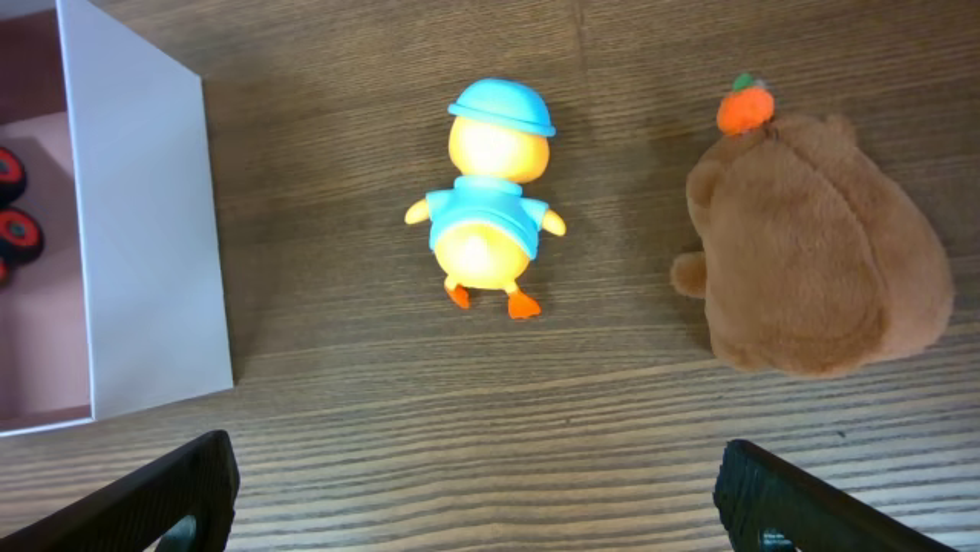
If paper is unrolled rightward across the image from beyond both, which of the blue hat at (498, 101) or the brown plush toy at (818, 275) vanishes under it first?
the blue hat
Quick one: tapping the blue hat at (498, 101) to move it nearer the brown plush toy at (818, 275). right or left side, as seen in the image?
left
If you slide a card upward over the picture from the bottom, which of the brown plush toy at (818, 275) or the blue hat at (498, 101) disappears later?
the blue hat
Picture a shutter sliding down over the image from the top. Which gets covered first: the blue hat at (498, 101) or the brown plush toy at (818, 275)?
the blue hat
